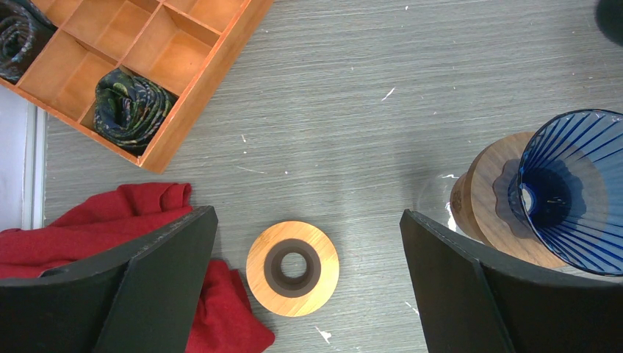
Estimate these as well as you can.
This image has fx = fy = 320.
[INFO] the surface at (193,232) depth (cm): 12
[INFO] the surface at (526,246) to the surface at (193,232) dist (cm): 22
[INFO] farther item, the surface at (402,40) vs the surface at (588,185): surface at (402,40)
[INFO] the surface at (468,79) depth (from camera) (cm): 40
[INFO] more distant: the surface at (271,314) or the surface at (526,246): surface at (271,314)
[INFO] the surface at (402,40) → the surface at (468,79) length (cm): 10
